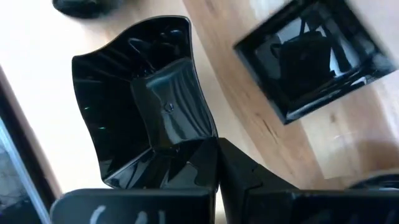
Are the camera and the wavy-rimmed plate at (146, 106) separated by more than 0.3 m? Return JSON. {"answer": false}
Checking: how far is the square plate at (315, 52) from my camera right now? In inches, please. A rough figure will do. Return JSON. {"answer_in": 5}
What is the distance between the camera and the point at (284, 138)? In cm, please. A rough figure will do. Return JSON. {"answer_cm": 15}
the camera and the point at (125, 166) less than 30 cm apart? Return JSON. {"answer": true}
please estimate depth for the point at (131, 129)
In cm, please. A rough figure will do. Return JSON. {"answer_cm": 13}
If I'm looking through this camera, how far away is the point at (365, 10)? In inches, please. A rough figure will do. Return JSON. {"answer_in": 5}
